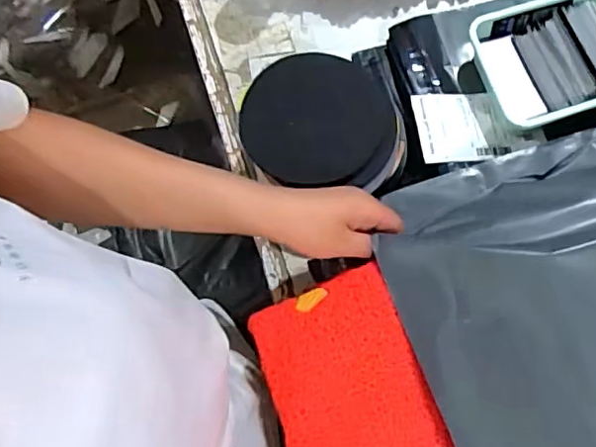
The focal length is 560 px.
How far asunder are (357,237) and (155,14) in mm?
1248

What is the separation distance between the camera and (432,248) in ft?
1.403

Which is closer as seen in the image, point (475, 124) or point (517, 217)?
point (517, 217)

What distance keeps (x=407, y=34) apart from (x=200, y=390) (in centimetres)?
42.8

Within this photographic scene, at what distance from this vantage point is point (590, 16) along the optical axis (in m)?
0.521

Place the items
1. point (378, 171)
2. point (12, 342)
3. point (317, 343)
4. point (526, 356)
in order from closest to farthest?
1. point (12, 342)
2. point (526, 356)
3. point (317, 343)
4. point (378, 171)

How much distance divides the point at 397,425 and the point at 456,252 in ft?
0.459

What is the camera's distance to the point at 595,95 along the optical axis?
49.6 cm

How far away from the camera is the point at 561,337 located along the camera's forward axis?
389 mm

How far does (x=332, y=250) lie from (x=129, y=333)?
0.191 metres

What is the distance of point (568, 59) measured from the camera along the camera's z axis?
1.689 feet

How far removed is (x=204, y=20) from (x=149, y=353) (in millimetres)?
449

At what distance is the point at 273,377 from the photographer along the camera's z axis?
0.441 m

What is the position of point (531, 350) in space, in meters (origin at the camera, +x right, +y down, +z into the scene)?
(0.177, 0.097, 0.397)

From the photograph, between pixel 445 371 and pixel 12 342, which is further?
pixel 445 371

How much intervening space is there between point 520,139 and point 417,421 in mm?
295

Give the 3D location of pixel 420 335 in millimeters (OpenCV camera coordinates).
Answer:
(96, 87, 422)

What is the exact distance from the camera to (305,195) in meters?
0.448

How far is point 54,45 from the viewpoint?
1.603 m

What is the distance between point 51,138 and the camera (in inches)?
16.61

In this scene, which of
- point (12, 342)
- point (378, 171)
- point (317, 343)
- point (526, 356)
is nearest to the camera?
point (12, 342)

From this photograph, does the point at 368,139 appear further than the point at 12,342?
Yes

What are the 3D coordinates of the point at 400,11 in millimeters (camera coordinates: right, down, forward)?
(117, -236, 618)
